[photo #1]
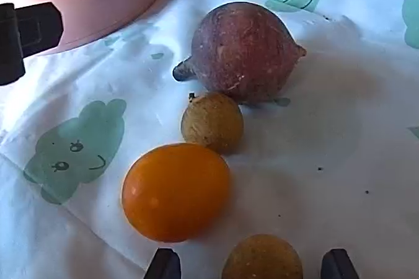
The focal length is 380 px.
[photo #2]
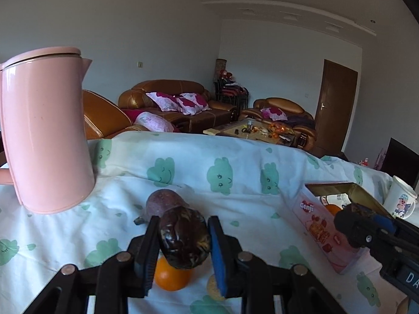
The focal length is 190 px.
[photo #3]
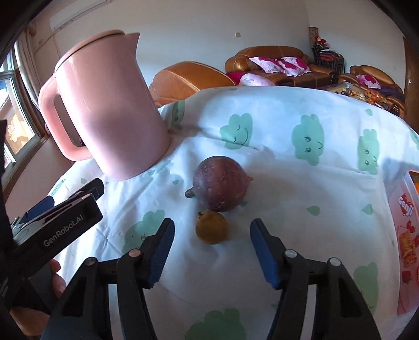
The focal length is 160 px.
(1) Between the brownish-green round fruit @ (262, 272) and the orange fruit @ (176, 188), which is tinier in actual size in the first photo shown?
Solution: brownish-green round fruit
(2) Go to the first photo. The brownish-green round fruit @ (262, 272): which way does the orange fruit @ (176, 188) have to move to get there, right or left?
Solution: right
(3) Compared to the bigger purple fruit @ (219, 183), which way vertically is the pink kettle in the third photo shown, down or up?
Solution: up
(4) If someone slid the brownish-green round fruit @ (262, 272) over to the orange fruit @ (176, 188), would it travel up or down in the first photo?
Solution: up
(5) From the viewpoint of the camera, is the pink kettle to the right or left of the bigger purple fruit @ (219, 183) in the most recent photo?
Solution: left
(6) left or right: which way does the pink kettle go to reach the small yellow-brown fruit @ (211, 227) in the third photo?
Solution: right
